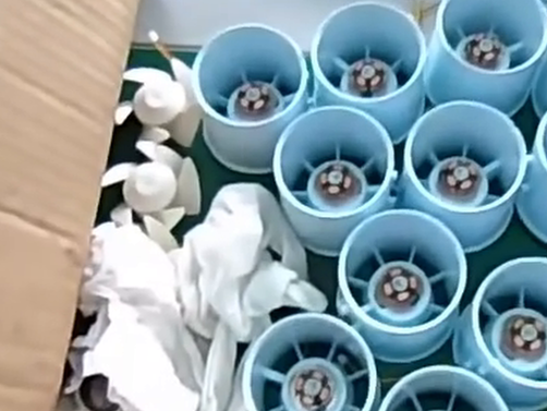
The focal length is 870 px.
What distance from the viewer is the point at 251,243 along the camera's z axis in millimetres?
362

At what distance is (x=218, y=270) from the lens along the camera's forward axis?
36.2 cm

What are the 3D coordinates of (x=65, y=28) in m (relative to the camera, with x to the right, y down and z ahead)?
(-0.086, -0.074, 0.364)

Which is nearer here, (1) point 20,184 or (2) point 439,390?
(1) point 20,184

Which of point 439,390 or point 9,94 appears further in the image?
point 439,390

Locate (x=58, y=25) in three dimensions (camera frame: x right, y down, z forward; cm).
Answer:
(-8.8, -7.4, 36.1)

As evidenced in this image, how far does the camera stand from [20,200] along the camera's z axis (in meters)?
0.335

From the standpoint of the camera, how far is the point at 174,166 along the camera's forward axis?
1.360 ft

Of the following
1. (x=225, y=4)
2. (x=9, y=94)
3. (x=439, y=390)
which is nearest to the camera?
(x=9, y=94)

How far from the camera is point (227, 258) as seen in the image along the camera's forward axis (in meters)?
0.359

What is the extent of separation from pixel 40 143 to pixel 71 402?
4.36 inches

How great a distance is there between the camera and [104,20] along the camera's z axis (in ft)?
1.273

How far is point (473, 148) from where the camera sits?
1.329 feet

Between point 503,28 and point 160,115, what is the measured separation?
0.573 ft

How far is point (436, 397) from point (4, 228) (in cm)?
18.9

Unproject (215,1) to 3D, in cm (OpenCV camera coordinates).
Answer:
(-3.2, -11.1, 47.1)

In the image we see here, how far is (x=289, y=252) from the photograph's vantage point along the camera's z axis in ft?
1.299

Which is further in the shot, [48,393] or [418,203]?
[418,203]

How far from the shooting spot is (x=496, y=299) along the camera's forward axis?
38.1cm

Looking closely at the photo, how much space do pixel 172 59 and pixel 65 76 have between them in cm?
8.1

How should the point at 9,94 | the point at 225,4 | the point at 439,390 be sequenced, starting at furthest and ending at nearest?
the point at 225,4 → the point at 439,390 → the point at 9,94

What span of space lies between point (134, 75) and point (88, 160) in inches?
2.96

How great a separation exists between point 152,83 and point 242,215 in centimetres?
9.8
